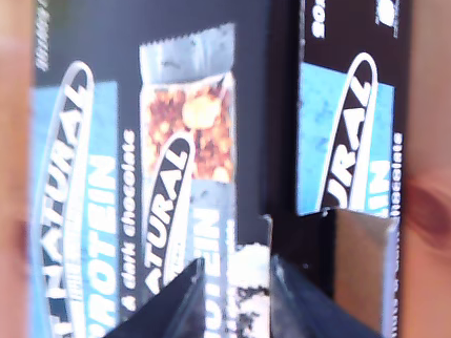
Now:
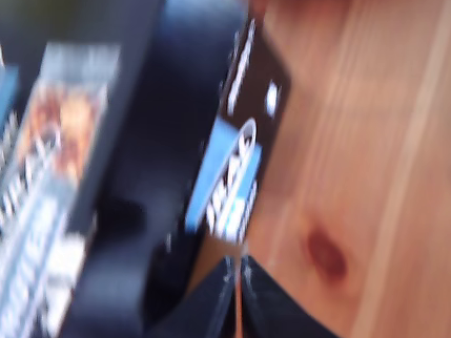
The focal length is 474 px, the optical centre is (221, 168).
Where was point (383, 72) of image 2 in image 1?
out of view
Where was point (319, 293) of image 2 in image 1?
[424, 258]
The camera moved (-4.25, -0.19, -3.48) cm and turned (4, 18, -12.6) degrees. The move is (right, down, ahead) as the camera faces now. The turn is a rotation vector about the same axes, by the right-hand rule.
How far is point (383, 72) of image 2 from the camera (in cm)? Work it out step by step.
Same point in image 1: out of view, so can't triangulate
Depth by eye ≈ 25.6 cm
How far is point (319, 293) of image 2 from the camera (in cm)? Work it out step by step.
Same point in image 1: (424, 258)
Lens distortion: small
Corrected for the turn = (424, 258) rotated by (-4, -18, 12.6) degrees = (241, 309)
Shift in x = 241 − 319 = -78 px
Pixels from centre = 241 − 221 = 20 px
Depth = (focal length × move right − pixels from centre × move ahead) / shift = (474 × (-4.25) − 20 × (-3.48)) / (-78) = (-2014.5 − (-69.6)) / (-78) = -1944.9 / (-78) = 24.9 cm
